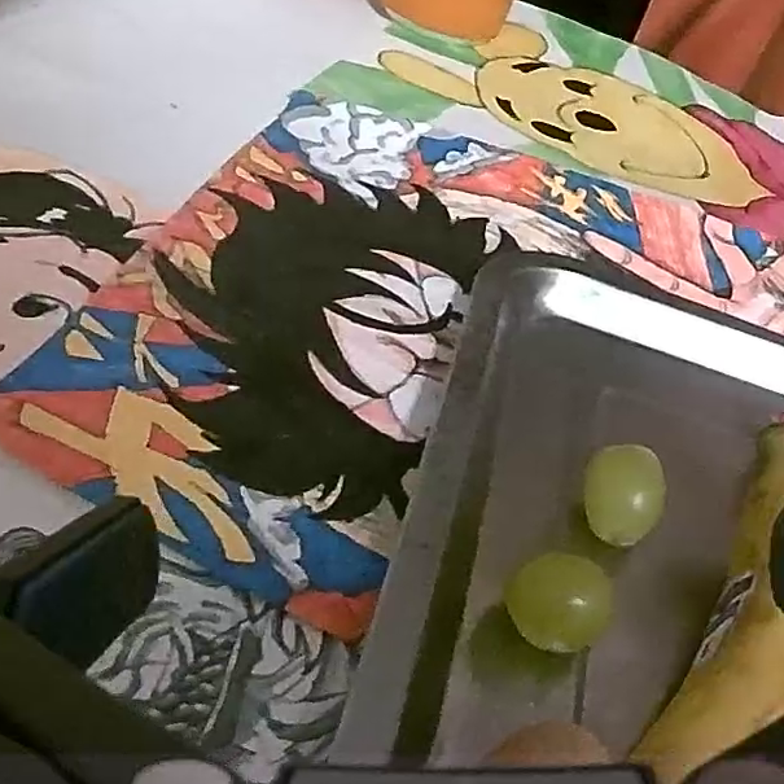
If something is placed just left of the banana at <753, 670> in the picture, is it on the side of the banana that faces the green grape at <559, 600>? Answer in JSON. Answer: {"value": "yes"}
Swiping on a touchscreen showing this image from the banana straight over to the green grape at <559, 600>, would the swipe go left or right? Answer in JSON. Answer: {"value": "left"}
